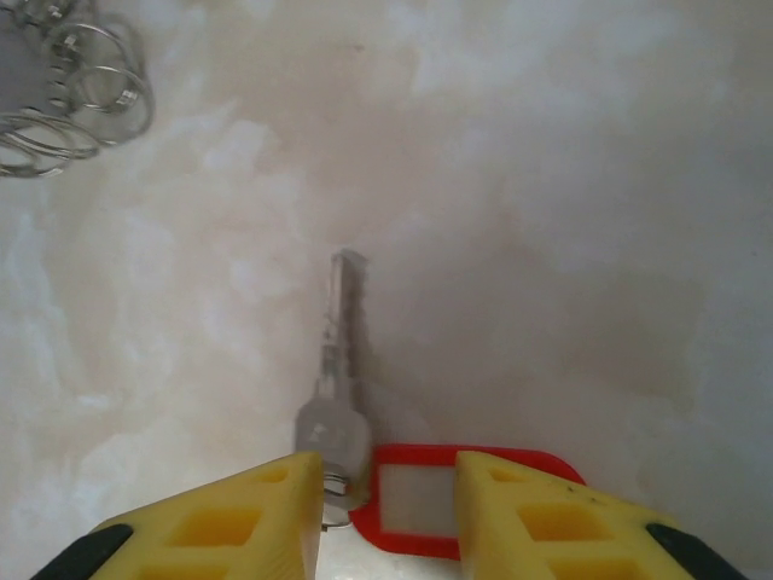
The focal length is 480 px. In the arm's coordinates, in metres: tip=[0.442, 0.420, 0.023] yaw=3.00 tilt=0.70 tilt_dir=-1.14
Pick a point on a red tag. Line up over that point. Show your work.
Red tag: pixel (430, 456)
Spot straight below the gripper: (403, 466)
Offset right in the picture ≈ 0.006 m
Offset up in the picture ≈ 0.003 m
Picture right, in the arm's axes = (cos(yaw), sin(yaw)) = (cos(3.00), sin(3.00)) = (-0.990, 0.141)
Picture up, in the arm's axes = (-sin(yaw), cos(yaw)) = (-0.141, -0.990)
Move = offset right · picture right + offset up · picture up = 0.006 · (-0.990, 0.141) + 0.003 · (-0.141, -0.990) = (-0.006, -0.002) m
Target = tip + move = (0.442, 0.420) + (-0.006, -0.002) = (0.436, 0.418) m
Distance to move = √((-0.006)² + (-0.002)²) = 0.006 m
Lined up already (within 0.02 m)? 0.006 < 0.02, so yes
